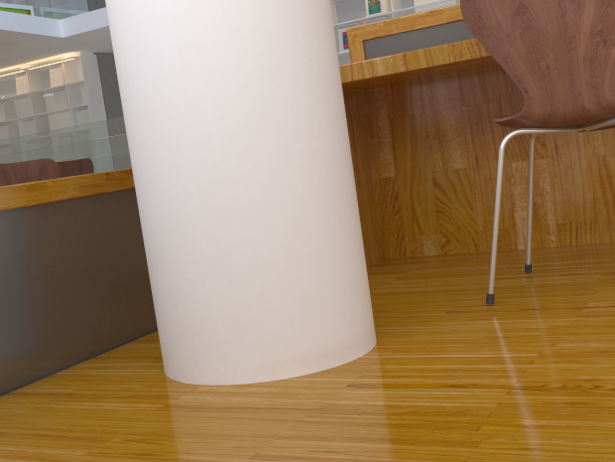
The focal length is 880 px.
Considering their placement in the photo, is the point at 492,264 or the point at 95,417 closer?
the point at 95,417

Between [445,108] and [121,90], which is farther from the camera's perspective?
[445,108]

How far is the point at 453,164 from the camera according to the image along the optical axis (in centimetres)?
275

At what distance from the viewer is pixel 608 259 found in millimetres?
2312

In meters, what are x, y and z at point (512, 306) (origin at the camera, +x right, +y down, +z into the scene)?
(0.44, 0.16, 1.91)

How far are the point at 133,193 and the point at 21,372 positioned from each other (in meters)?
0.56

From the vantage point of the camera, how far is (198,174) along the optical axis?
153 centimetres

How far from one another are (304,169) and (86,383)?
2.04ft

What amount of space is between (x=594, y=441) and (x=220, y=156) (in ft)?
2.50

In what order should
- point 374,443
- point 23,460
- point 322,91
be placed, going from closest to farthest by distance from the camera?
point 374,443 < point 23,460 < point 322,91

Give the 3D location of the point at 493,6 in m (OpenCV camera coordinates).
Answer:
(0.38, -0.46, 1.85)

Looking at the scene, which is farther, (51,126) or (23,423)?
(51,126)

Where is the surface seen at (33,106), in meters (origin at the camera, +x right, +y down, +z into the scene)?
(-4.02, -1.82, 12.68)

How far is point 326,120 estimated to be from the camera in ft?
5.25

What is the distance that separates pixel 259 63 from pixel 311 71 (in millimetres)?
108

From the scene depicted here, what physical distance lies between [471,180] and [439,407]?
5.04 feet

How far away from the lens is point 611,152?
2546 millimetres

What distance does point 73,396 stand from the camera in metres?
1.63

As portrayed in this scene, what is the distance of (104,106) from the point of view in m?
12.5

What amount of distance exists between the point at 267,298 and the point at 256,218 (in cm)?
14

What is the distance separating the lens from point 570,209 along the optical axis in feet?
8.59

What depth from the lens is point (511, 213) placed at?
2.69 m

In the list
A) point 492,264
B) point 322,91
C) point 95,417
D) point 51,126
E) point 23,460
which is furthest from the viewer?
point 51,126
